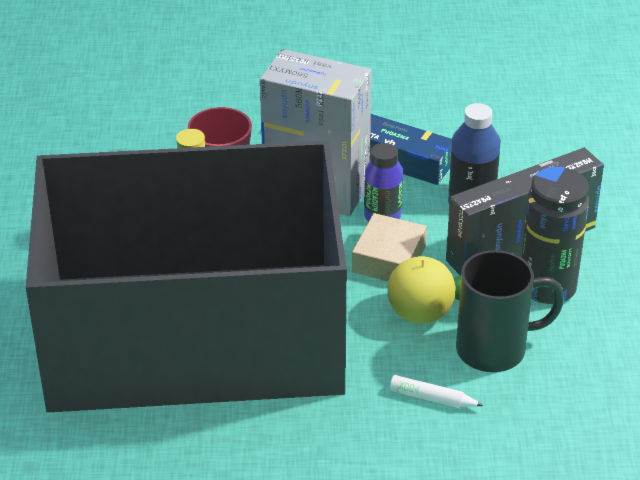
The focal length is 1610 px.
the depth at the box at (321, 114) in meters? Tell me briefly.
Roughly 1.76 m.

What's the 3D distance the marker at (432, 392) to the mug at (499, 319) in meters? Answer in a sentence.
That's roughly 0.10 m.

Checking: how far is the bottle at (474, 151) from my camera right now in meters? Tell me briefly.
Around 1.78 m.

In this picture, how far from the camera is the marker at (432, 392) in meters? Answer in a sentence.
The marker at (432, 392) sits about 1.61 m away.

